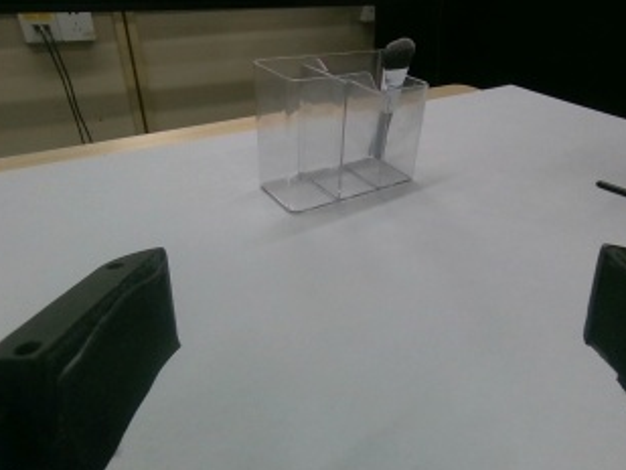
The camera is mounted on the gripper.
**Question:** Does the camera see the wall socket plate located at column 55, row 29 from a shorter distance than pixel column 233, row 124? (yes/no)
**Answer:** No.

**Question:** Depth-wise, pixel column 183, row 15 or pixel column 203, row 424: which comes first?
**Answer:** pixel column 203, row 424

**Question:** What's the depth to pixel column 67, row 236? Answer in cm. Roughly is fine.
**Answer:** 30

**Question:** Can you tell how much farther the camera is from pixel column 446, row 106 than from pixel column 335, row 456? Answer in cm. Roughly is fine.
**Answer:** 40

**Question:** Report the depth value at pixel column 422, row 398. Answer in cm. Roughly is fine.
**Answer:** 20

